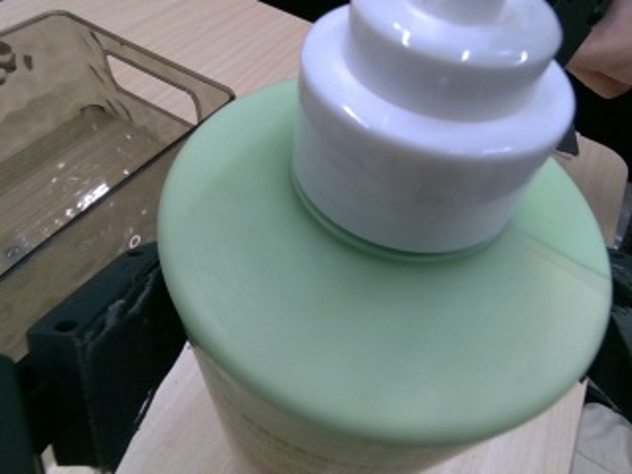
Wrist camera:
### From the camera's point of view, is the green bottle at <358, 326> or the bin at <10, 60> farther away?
the bin

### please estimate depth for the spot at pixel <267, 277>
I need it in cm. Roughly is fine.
7 centimetres

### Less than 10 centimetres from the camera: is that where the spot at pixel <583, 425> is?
nope

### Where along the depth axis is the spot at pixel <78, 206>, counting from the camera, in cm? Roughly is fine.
29 centimetres

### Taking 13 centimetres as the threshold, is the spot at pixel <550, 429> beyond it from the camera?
yep

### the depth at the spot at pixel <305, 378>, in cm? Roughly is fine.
6 centimetres

